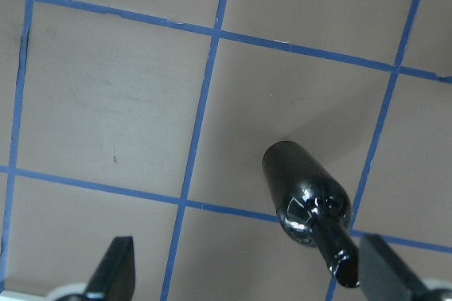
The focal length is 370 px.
How far must the end effector move forward until its tips are level with the bottle? Measure in mm. No need to be exact.
Approximately 173 millimeters.
Is the bottle rightward of where the gripper currently is? Answer yes or no.
Yes.
